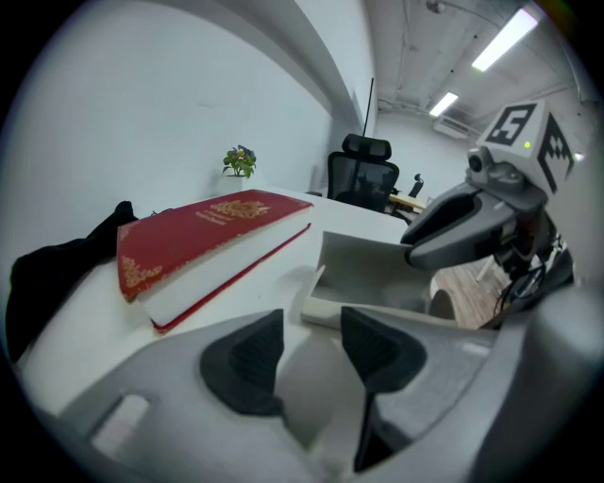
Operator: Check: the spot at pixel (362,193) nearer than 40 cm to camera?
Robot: Nope
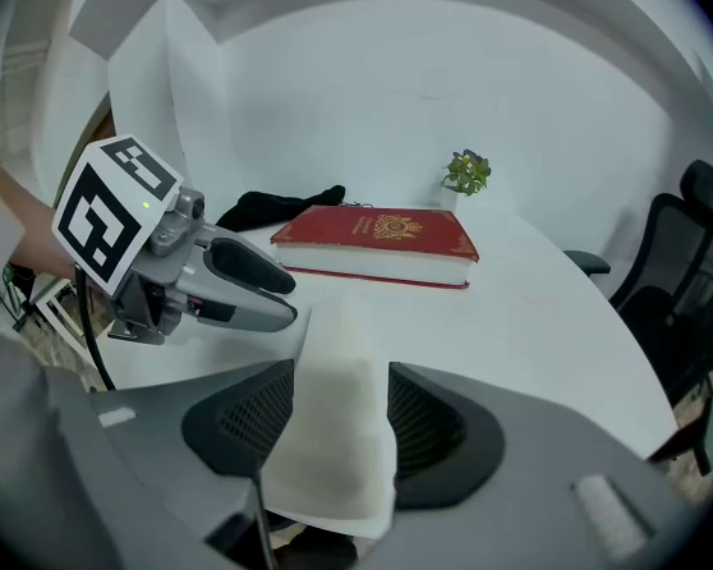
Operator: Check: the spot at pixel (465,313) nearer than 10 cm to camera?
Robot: Nope
